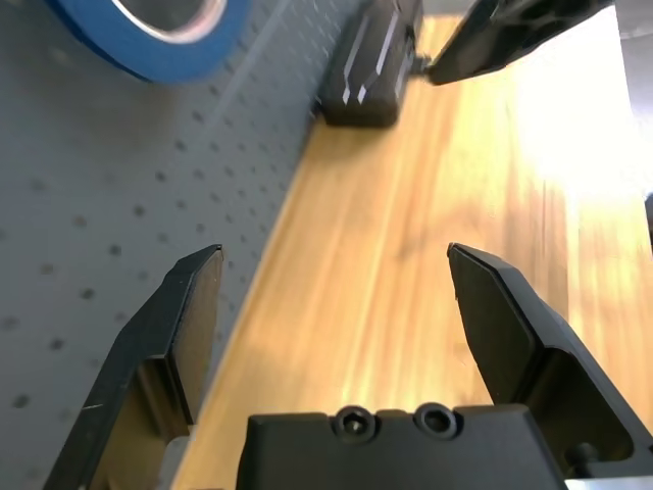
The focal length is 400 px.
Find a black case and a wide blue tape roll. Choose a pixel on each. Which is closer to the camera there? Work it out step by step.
Black case: at (363, 86), depth ≈ 40.8 cm
Wide blue tape roll: at (185, 53), depth ≈ 18.5 cm
Comparison: 18.5 < 40.8
Closer: wide blue tape roll
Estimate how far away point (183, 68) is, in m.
0.185
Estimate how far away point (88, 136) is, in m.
0.173
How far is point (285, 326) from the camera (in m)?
0.316
